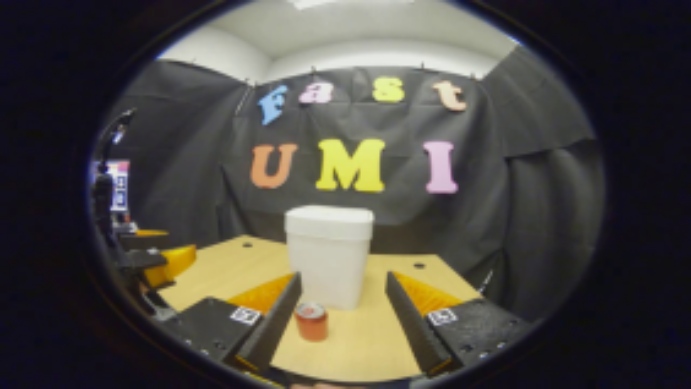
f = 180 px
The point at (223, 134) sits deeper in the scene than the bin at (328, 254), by 552 millimeters.
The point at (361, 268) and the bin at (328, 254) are 84 millimeters apart.
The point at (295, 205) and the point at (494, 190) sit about 1105 millimeters from each other.
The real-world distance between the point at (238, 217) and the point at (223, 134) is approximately 684 millimeters.
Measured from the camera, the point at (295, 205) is 915 millimeters away.
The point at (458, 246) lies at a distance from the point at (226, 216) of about 1448 millimeters.
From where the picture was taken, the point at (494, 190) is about 680 millimeters away.
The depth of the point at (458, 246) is 754 millimeters.
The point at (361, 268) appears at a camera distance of 360 millimeters.
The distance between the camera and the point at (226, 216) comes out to 975 millimeters.
